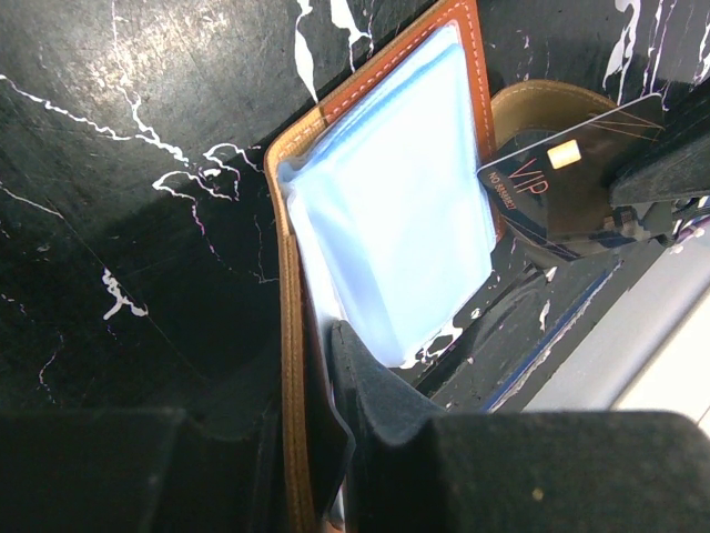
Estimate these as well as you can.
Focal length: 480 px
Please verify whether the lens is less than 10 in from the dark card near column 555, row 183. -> yes
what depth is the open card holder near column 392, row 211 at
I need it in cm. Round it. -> approx. 14 cm
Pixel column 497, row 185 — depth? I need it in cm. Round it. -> approx. 17 cm
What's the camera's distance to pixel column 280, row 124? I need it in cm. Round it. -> approx. 11 cm
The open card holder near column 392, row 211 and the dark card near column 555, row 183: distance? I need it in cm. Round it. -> approx. 7 cm
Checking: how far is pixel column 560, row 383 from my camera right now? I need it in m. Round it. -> approx. 0.40 m
